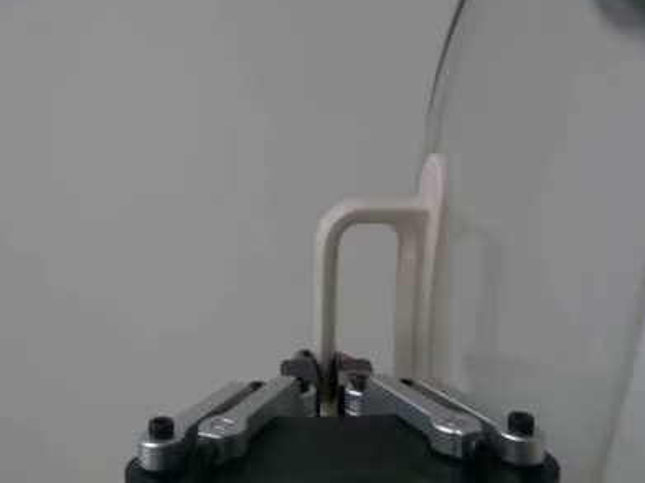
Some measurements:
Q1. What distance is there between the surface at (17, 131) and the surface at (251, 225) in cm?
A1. 26.2 centimetres

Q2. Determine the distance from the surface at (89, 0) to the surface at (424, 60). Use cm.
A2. 33.1 centimetres

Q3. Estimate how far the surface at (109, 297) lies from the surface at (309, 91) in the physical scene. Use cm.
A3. 30.8 centimetres

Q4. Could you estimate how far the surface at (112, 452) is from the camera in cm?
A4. 61.9 centimetres

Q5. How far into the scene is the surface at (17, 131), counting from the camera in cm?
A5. 54.2 centimetres

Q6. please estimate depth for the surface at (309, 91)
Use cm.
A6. 53.1 centimetres

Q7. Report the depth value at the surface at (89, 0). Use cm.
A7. 51.3 centimetres

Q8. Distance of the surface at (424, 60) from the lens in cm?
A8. 52.4 centimetres

